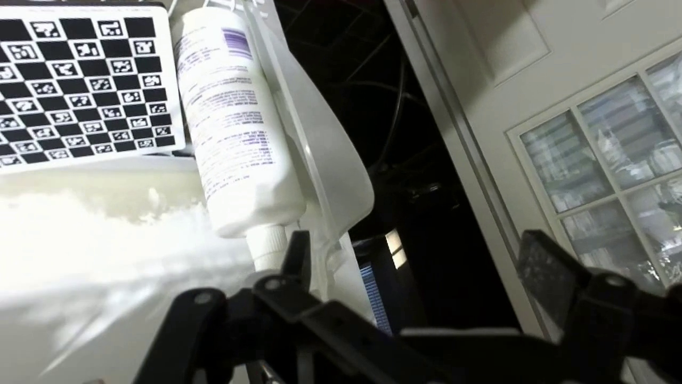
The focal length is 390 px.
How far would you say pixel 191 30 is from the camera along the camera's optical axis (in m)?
0.350

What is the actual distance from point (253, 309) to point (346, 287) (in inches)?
25.07

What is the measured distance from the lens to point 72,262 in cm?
49.1

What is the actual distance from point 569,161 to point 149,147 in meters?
1.241

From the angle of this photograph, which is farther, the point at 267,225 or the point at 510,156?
the point at 510,156

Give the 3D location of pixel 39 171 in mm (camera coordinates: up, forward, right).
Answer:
(30, 507, -395)

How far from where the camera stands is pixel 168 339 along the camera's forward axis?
91 millimetres

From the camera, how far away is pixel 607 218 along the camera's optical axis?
118.7 centimetres

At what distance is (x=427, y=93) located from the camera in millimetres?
1643

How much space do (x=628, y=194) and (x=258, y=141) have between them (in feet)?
4.018

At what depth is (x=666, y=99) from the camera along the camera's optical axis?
1070 mm

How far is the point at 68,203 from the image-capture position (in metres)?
0.514

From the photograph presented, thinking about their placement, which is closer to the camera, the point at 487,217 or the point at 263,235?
the point at 263,235

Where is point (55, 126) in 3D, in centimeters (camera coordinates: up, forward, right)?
(6.3, 36.1, -26.7)

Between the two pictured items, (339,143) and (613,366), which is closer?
(613,366)

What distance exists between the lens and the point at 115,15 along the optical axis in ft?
0.939

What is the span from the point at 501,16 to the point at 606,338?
5.009ft

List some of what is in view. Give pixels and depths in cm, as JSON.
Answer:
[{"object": "checkered board", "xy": [87, 80], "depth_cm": 32.8}, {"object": "translucent dustpan", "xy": [338, 160], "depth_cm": 29.6}, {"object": "white bottle", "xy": [234, 122], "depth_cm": 32.1}]
